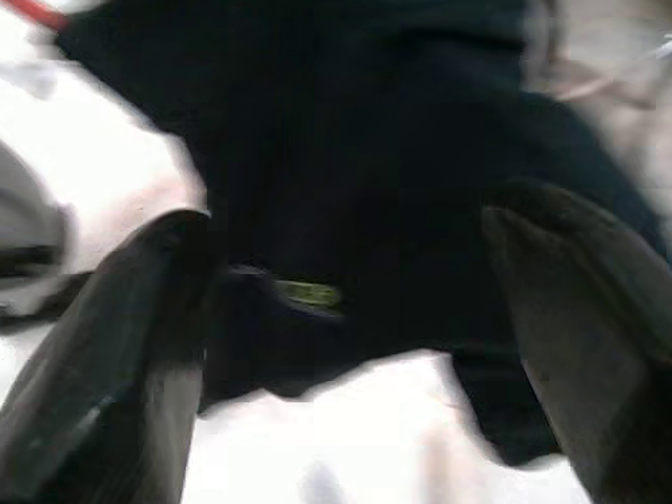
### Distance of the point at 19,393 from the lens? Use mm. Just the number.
59

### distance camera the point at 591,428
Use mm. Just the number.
74

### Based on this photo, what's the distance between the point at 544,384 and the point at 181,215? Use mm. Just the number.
63

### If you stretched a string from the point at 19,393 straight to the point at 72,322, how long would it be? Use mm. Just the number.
9

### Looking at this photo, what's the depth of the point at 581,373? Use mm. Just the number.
74

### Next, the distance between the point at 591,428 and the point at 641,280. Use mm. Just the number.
21

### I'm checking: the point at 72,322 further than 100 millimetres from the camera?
No.

